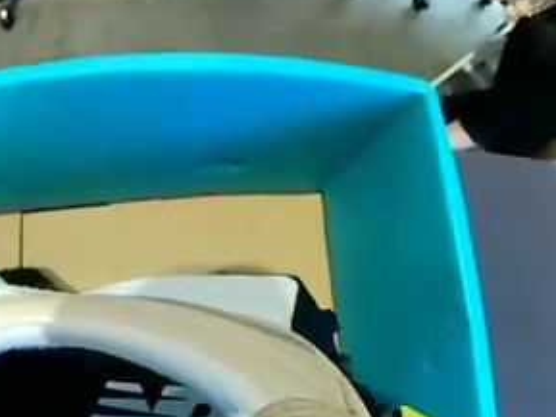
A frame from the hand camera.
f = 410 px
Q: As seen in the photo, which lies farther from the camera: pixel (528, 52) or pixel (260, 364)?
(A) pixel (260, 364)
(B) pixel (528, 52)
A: B
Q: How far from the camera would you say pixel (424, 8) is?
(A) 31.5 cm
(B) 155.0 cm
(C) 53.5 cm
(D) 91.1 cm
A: B
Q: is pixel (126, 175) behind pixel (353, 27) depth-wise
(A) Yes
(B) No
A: B
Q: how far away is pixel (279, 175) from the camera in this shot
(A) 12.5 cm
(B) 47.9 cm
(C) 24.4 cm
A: C
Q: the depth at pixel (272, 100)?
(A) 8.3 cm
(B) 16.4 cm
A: B
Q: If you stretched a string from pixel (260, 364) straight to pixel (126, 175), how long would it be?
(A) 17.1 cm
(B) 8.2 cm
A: A
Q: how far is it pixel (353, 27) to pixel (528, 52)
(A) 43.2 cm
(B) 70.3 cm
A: B
